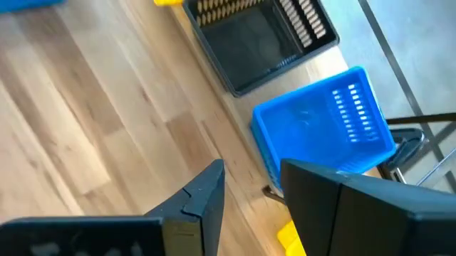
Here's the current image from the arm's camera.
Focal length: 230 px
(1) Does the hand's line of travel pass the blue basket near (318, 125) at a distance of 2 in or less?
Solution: No.
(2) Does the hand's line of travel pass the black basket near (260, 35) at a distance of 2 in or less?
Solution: No.
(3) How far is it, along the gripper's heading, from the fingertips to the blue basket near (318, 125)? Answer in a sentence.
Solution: The approach-axis offset between the TCP and the blue basket near (318, 125) is 22.0 cm.
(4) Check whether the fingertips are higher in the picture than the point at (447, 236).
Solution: Yes.
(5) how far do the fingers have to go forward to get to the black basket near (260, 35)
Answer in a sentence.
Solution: Only counting the approach direction, the black basket near (260, 35) is forward of the fingertip plane by 26.7 cm.
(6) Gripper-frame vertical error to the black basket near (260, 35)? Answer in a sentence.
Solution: For the arm to point straight at the black basket near (260, 35), its up/down shift in the gripper's own frame is 6.5 cm up.
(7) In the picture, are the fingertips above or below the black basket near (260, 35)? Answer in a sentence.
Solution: The fingertips appear below the black basket near (260, 35) in the picture.
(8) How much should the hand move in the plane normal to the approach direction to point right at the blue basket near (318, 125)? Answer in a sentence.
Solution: Aligning the claw with the blue basket near (318, 125) in the gripper's own frame takes 11.3 cm right and 5.8 cm down.
